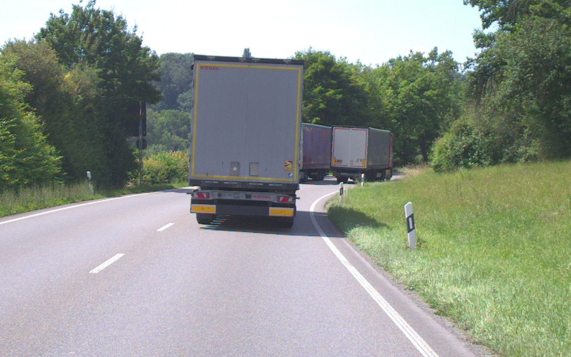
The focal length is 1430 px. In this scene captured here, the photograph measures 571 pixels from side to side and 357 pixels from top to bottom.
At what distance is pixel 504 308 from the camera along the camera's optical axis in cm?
1348

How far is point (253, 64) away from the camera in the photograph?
105 feet

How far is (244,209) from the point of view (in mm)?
32118

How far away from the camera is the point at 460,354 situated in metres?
11.8

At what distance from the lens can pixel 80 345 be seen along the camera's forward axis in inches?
460

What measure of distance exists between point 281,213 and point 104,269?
12.4 metres

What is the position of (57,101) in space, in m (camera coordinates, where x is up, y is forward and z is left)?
(2.95, 55.45, 8.85)

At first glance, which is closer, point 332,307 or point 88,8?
point 332,307

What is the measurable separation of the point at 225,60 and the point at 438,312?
57.1ft

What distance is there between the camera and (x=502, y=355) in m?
11.6

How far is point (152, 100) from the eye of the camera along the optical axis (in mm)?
72814

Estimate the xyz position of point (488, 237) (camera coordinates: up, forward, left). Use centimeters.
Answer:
(-113, 2781, -395)

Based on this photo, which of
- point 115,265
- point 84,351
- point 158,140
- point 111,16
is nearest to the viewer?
point 84,351

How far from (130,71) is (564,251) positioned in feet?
152

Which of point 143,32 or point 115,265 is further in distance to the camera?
point 143,32

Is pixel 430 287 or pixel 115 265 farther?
pixel 115 265

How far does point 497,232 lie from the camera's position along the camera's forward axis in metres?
26.8

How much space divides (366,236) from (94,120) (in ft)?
107

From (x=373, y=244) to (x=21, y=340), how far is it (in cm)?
1579

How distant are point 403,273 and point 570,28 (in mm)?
51604

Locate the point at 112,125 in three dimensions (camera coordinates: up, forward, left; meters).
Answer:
(2.35, 64.13, 7.78)

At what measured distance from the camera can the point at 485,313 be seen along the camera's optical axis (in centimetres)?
1358

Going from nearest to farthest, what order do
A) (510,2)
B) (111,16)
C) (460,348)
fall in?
1. (460,348)
2. (111,16)
3. (510,2)
